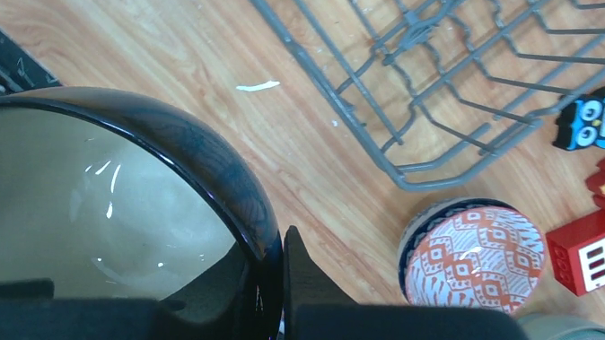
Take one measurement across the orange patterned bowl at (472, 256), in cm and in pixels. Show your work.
True size ≈ 11.9 cm
Opposite edges: (402, 248), (544, 260)
Size in pixels = sqrt((544 - 402)^2 + (260 - 248)^2) = 143 px
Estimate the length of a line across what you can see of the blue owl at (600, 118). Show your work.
True size ≈ 5.3 cm
Opposite edges: (599, 88), (601, 147)
Size in pixels = sqrt((601 - 599)^2 + (147 - 88)^2) = 59 px
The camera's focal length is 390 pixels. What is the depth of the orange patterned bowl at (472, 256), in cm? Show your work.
Depth = focal length * true size / size in pixels = 390 * 11.9 / 143 = 32.5 cm
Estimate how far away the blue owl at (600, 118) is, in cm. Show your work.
Depth = focal length * true size / size in pixels = 390 * 5.3 / 59 = 35.0 cm
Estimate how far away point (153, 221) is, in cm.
16.5
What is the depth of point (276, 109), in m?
0.322
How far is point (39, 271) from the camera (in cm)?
15.4
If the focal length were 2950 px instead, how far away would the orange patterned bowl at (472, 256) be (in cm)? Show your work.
Depth = focal length * true size / size in pixels = 2950 * 11.9 / 143 = 245.5 cm
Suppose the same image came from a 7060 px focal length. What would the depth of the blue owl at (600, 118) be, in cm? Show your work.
Depth = focal length * true size / size in pixels = 7060 * 5.3 / 59 = 634.2 cm
